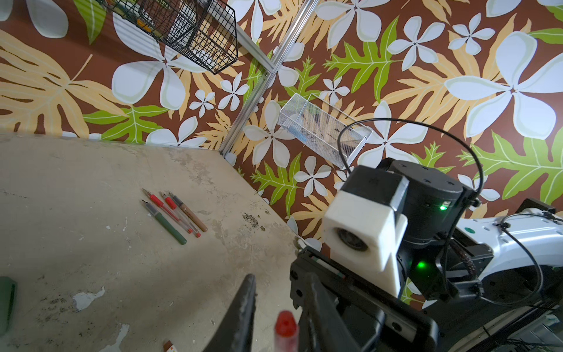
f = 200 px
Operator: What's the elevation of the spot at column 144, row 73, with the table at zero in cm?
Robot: It's 16.8 centimetres up.
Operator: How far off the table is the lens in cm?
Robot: The camera is at 32.1 centimetres.
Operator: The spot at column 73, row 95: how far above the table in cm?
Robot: Its height is 7.4 centimetres.
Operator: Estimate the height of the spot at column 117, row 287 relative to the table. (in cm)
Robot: Its height is 0.0 centimetres.
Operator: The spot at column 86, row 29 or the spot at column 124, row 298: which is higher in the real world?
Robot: The spot at column 86, row 29 is higher.
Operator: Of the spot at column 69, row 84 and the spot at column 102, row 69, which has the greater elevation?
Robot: It's the spot at column 102, row 69.
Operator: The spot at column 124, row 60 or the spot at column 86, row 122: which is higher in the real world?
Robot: The spot at column 124, row 60 is higher.
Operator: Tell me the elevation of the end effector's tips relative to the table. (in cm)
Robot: The drop is 25.6 centimetres.
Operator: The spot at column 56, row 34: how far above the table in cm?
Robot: It's 17.3 centimetres up.
